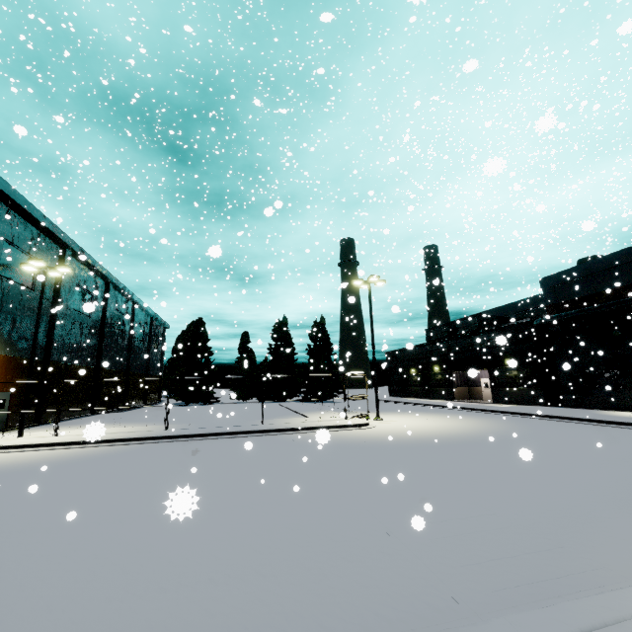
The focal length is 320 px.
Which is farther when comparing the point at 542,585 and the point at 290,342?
the point at 290,342

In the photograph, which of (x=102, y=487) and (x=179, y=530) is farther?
(x=102, y=487)

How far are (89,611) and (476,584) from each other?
485 centimetres

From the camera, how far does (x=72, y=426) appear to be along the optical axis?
77.3 feet

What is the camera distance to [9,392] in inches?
890

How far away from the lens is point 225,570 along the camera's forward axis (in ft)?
15.1

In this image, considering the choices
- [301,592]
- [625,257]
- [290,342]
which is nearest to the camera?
[301,592]

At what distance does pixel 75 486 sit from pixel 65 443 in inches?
326

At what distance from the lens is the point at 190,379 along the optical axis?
177 feet

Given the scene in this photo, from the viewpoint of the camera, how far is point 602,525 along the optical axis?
18.5 ft

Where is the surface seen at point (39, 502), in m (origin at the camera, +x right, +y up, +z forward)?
(-6.79, -4.57, 7.75)

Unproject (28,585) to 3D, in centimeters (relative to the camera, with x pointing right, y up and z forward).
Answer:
(-402, -376, 441)

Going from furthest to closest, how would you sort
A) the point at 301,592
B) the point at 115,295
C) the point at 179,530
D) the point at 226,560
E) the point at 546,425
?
the point at 115,295 → the point at 546,425 → the point at 179,530 → the point at 226,560 → the point at 301,592

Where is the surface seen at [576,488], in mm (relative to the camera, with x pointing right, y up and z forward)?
(6237, -4130, 7574)

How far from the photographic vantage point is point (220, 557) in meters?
4.96

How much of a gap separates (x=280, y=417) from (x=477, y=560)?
72.1 feet

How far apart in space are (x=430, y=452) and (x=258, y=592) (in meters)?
9.32

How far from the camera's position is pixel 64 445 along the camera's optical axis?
15188 millimetres

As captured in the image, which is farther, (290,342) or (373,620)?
(290,342)

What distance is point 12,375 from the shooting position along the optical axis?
22641 mm

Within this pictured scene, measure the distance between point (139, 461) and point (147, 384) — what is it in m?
48.6

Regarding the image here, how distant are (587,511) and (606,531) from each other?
91 centimetres

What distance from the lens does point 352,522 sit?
6043mm
